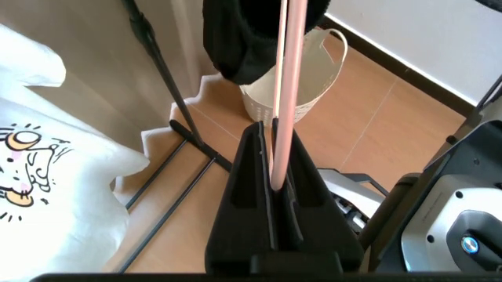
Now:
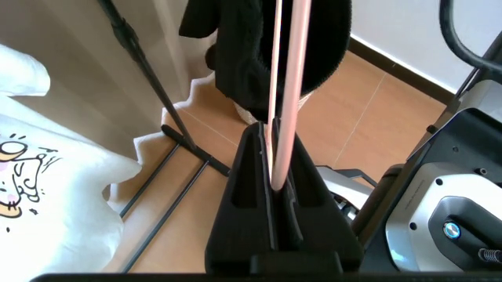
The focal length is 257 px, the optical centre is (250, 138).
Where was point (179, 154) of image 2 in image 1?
[186, 150]
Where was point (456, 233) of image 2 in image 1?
[475, 248]
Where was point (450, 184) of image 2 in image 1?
[470, 197]
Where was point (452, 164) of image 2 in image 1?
[472, 177]
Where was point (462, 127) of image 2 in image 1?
[484, 139]
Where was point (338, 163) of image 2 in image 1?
[345, 166]
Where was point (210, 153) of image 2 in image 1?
[217, 150]
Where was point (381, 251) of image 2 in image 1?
[396, 262]
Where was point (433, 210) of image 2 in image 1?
[452, 223]
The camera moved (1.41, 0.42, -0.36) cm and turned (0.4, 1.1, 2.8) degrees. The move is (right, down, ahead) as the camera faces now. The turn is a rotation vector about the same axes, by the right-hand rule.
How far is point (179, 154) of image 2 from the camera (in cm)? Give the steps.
Same point in image 1: (186, 150)
Lens distortion: small
Without the rotation = (186, 150) rotated by (-0.4, -1.1, -2.8) degrees = (181, 155)
Parallax in x = 181 − 179 = 2 px, too small to triangulate
Estimated depth ≈ 126.1 cm
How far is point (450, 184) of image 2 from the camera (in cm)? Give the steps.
Same point in image 1: (470, 197)
Lens distortion: small
Without the rotation = (470, 197) rotated by (-0.4, -1.1, -2.8) degrees = (465, 187)
Parallax in x = 465 − 450 = 15 px
Pixels from centre = 465 − 250 = 215 px
Depth = (focal length × move right − pixels from centre × move ahead) / parallax = (257 × 1.41 − 215 × (-0.36)) / 15 = (362.37 − (-77.4)) / 15 = 439.77 / 15 = 29.3 cm
